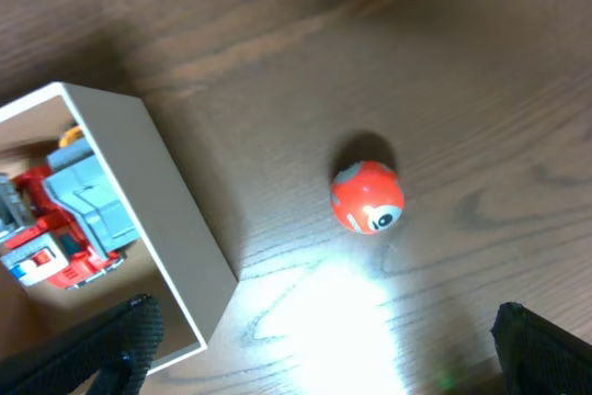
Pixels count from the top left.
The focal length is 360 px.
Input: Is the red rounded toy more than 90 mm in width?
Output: No
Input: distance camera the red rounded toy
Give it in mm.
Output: Around 267 mm
